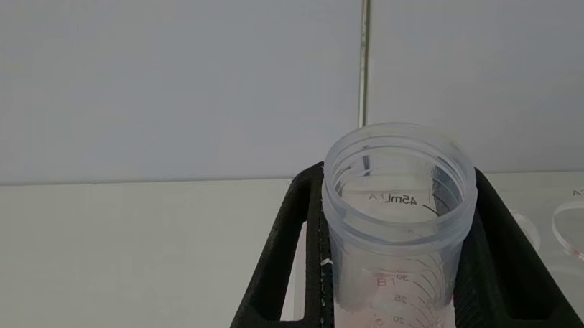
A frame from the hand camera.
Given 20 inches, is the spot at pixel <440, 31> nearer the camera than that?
yes
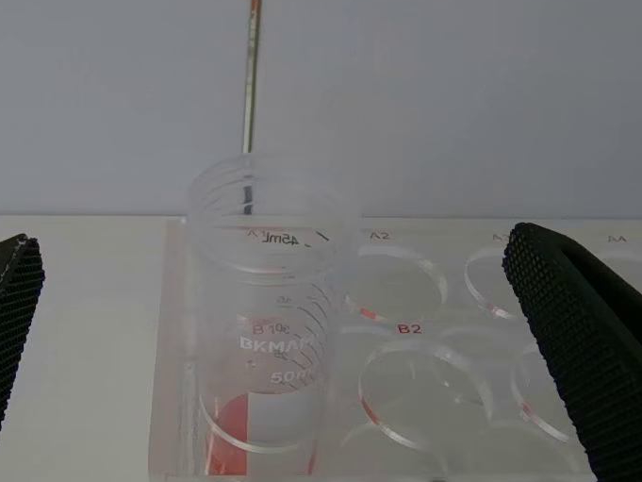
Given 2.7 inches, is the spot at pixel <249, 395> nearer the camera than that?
no
